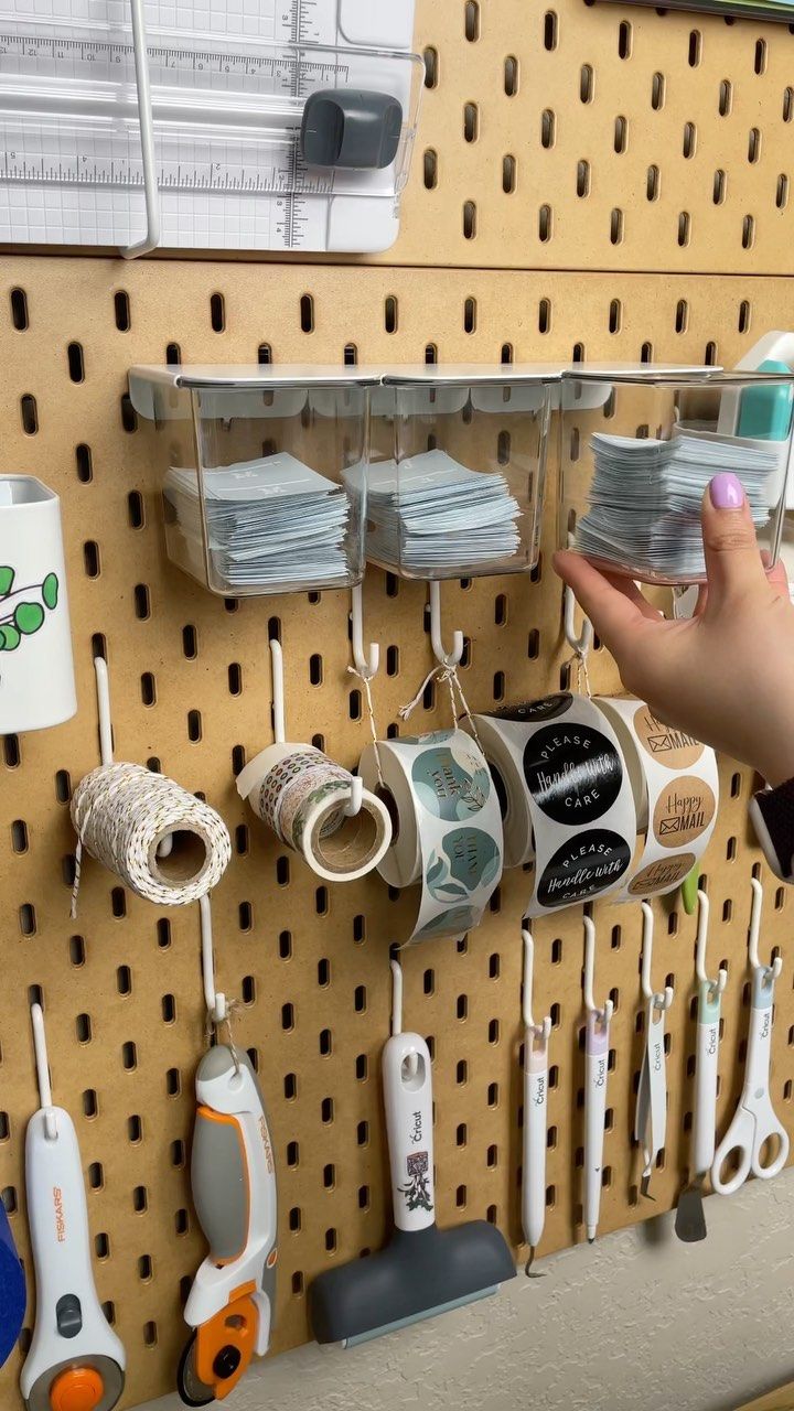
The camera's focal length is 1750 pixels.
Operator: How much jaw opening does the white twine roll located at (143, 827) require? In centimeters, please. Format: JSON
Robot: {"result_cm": 6.4}
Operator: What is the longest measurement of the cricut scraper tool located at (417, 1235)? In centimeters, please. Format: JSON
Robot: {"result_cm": 17.1}
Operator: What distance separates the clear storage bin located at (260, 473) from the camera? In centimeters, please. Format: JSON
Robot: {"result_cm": 66.5}
